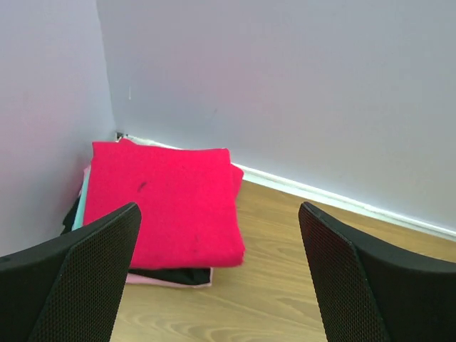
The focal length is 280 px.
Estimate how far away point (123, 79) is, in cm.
52.2
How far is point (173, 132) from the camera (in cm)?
61.3
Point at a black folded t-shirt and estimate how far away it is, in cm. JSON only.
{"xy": [170, 273], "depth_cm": 42.5}
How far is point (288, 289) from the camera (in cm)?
49.9
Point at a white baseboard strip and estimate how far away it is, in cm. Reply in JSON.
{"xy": [320, 194], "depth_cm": 65.0}
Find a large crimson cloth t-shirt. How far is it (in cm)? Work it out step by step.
Pixel: (167, 206)
Edges: (86, 203), (236, 211)
Apparent size = sqrt((236 - 86)**2 + (211 - 203)**2) = 150 px
Actual size ~ 22.2 cm
Depth = focal length * actual size / apparent size = 280 * 22.2 / 150 = 41.4 cm
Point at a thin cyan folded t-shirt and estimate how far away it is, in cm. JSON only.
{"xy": [82, 198], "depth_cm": 42.1}
